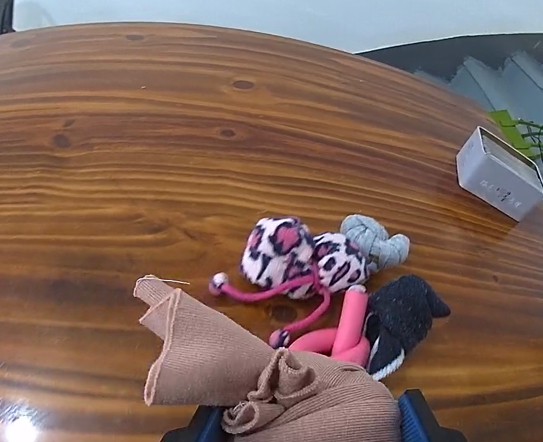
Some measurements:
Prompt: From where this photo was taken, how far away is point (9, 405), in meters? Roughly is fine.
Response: 0.17 meters

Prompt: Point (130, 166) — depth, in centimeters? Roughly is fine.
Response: 32 centimeters

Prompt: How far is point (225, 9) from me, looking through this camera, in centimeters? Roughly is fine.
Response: 157 centimeters

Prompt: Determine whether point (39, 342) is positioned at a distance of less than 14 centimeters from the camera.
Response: no

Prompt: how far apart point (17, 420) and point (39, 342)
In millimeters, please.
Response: 54 millimeters

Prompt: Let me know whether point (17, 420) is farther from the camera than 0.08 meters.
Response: yes

